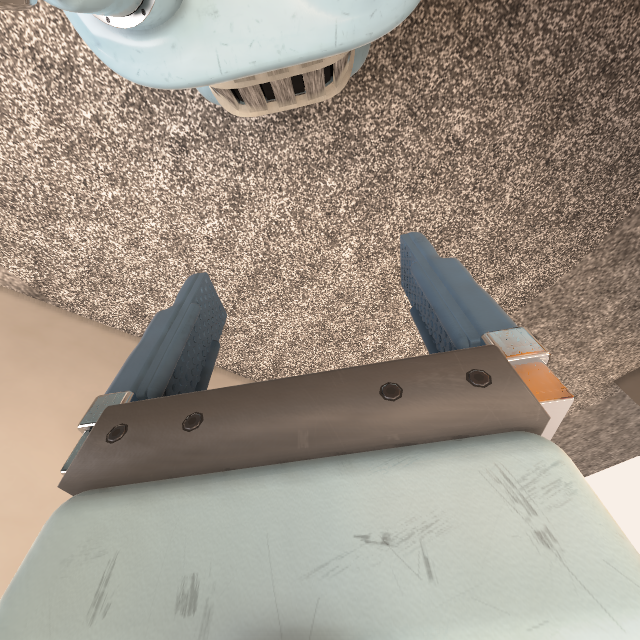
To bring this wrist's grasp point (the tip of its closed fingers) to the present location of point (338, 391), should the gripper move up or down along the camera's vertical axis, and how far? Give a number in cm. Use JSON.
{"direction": "down", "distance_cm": 3.7}

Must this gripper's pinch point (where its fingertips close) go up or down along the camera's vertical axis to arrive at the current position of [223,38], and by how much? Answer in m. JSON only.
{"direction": "up", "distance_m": 0.364}

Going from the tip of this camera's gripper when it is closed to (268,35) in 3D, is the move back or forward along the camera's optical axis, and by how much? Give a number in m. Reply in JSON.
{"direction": "forward", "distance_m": 0.255}

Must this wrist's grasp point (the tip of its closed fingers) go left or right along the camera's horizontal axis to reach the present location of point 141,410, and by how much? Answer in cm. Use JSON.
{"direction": "left", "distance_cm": 3.5}

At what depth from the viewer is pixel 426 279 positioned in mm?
108

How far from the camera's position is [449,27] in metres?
0.77

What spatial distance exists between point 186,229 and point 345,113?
0.65m

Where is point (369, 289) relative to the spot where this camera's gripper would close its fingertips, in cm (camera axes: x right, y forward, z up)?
(21.7, 110.8, 10.8)

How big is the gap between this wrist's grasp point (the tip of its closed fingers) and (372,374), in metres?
0.09

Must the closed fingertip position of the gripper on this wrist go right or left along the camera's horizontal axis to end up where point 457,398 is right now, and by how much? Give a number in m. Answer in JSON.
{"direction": "right", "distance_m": 0.033}

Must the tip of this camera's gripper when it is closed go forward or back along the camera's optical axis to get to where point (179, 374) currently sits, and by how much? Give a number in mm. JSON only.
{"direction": "back", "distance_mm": 45}

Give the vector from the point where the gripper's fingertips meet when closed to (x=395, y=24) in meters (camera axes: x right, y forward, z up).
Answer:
(0.113, 0.264, 0.393)

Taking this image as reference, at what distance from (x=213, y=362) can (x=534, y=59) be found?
119.3cm

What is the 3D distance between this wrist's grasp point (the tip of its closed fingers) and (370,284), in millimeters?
1122

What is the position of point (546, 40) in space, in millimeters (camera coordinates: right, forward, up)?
(607, 794, 749)

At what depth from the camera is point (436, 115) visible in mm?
886

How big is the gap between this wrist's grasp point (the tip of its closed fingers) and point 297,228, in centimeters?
98.2

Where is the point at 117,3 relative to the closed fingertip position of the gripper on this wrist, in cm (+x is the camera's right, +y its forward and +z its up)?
(-22.1, 18.1, 33.4)

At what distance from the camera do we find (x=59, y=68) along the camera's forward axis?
2.565ft

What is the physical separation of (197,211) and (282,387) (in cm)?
111.6
